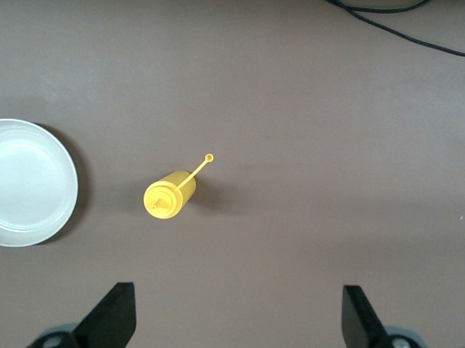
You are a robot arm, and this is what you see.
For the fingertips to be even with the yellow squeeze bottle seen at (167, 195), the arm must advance 27 centimetres.
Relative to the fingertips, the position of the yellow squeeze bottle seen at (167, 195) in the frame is higher.
